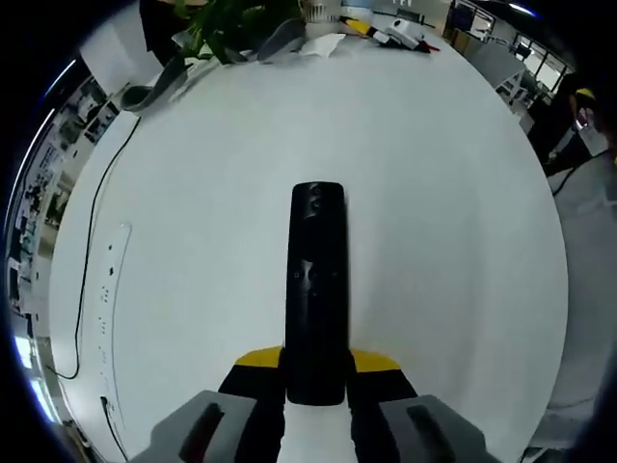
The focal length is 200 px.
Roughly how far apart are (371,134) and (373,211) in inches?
3.47

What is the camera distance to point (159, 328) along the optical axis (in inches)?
5.18

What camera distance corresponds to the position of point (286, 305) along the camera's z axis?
11.4cm

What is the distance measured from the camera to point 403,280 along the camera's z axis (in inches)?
5.27

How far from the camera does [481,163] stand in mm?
163

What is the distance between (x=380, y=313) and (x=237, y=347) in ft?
0.34

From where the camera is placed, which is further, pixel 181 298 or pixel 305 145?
pixel 305 145

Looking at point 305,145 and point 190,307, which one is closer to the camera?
point 190,307

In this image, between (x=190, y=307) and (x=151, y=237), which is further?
(x=151, y=237)

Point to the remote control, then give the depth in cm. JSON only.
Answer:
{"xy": [316, 289], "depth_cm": 11.3}

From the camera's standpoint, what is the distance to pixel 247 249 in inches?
5.79

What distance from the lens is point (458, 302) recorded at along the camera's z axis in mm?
126

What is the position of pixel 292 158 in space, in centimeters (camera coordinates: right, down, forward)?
(-2.3, -7.8, 16.9)

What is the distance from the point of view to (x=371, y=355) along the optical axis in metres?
0.09

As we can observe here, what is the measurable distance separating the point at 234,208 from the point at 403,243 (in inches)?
5.37

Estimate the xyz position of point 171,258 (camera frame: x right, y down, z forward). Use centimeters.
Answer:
(-13.3, 1.1, 14.9)

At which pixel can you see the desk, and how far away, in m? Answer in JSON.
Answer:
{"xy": [453, 193], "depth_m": 0.152}

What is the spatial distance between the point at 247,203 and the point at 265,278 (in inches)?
2.54

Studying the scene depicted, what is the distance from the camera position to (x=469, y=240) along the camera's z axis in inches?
5.46
